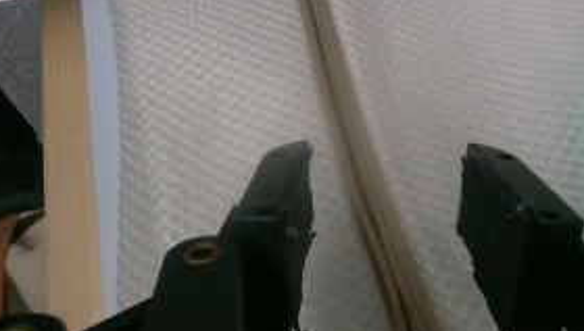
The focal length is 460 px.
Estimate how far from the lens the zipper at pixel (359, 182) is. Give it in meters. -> 0.139 meters
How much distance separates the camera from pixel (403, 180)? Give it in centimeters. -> 13.8 centimeters
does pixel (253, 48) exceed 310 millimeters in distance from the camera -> No
